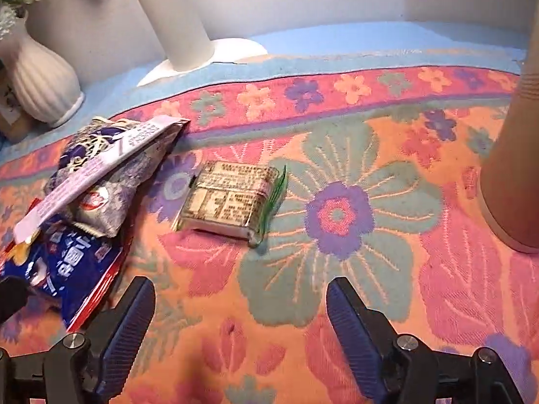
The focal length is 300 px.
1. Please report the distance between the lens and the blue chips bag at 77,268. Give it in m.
Somewhere near 0.169 m.
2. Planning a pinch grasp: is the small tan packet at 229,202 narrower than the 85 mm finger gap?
yes
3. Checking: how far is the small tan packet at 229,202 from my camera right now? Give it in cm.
Roughly 17.1 cm.
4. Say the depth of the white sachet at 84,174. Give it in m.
Close to 0.179 m.
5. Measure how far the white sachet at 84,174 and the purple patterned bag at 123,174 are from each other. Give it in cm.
I get 2.7 cm.
